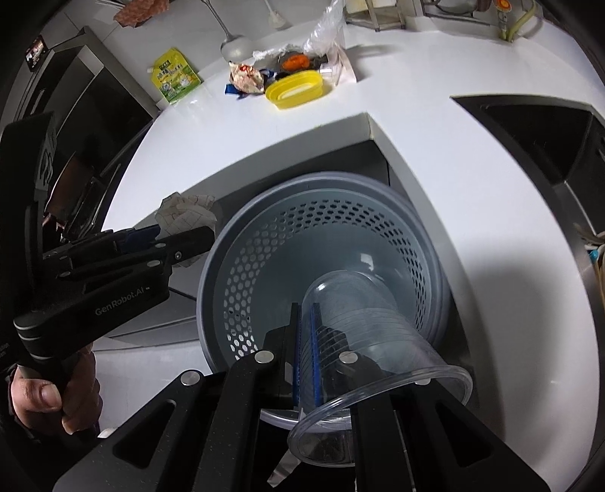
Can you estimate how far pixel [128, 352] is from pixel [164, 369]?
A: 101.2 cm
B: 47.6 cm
B
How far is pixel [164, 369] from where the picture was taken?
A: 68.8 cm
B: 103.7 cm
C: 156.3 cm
B
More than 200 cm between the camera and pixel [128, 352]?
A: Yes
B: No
B
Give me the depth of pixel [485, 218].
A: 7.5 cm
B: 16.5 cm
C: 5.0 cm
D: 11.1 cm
D
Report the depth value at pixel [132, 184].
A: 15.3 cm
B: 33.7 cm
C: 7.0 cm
B
